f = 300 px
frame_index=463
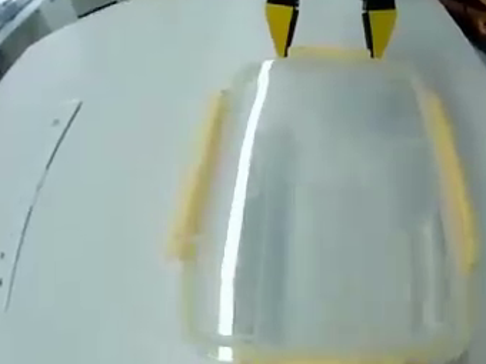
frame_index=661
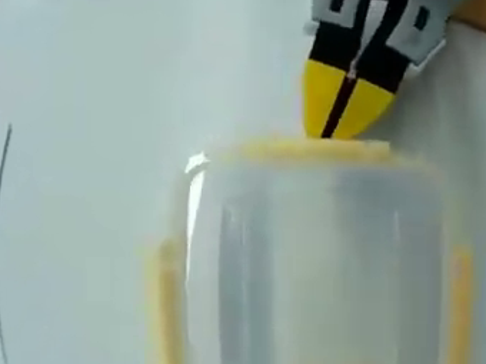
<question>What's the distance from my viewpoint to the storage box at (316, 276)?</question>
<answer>0.188 m</answer>
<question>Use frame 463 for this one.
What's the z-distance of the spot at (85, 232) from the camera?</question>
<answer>0.263 m</answer>
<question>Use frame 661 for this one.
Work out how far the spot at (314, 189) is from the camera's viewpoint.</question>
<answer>0.202 m</answer>
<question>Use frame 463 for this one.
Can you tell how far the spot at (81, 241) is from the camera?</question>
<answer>0.258 m</answer>
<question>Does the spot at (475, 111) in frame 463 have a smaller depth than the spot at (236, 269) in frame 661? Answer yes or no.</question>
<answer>no</answer>
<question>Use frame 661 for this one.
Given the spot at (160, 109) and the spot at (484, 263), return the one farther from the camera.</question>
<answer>the spot at (160, 109)</answer>
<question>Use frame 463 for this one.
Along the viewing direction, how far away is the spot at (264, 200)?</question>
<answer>0.222 m</answer>
